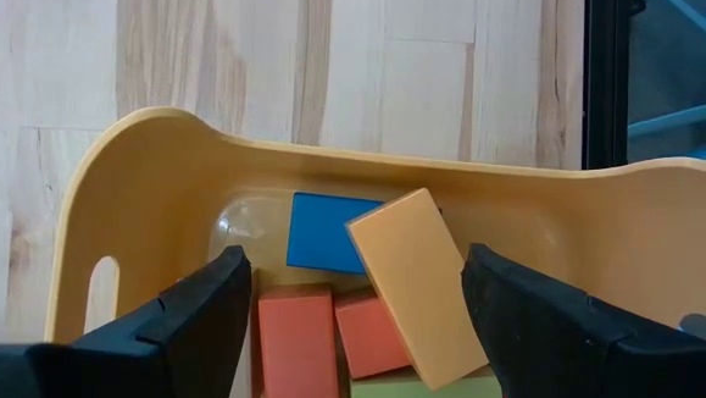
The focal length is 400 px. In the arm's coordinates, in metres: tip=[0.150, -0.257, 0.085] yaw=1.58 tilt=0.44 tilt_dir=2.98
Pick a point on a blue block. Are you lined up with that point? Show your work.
Blue block: at (326, 230)
Where the gripper would land: (333, 255)
Offset right in the image ≈ -0.003 m
Offset up in the image ≈ 0.011 m
Image right, in the arm's axes = (cos(yaw), sin(yaw)) = (cos(1.58), sin(1.58)) = (-0.009, 1.000)
Image up, in the arm's axes = (-sin(yaw), cos(yaw)) = (-1.000, -0.009)
Move = offset right × image right + offset up × image up = -0.003 × (-0.009, 1.000) + 0.011 × (-1.000, -0.009) = (-0.011, -0.003) m
Goal = tip + move = (0.150, -0.257) + (-0.011, -0.003) = (0.139, -0.260) m
Distance to move = √((-0.011)² + (-0.003)²) = 0.011 m
Lined up (within 0.02 m)? 0.011 < 0.02, so yes
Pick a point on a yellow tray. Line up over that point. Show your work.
Yellow tray: at (145, 175)
Where the gripper would land: (333, 255)
Offset right in the image ≈ -0.069 m
Offset up in the image ≈ 0.031 m
Image right, in the arm's axes = (cos(yaw), sin(yaw)) = (cos(1.58), sin(1.58)) = (-0.009, 1.000)
Image up, in the arm's axes = (-sin(yaw), cos(yaw)) = (-1.000, -0.009)
Move = offset right × image right + offset up × image up = -0.069 × (-0.009, 1.000) + 0.031 × (-1.000, -0.009) = (-0.030, -0.069) m
Goal = tip + move = (0.150, -0.257) + (-0.030, -0.069) = (0.120, -0.326) m
Distance to move = √((-0.030)² + (-0.069)²) = 0.075 m
Already lined up (within 0.02 m)? 0.075 ≥ 0.02, so no
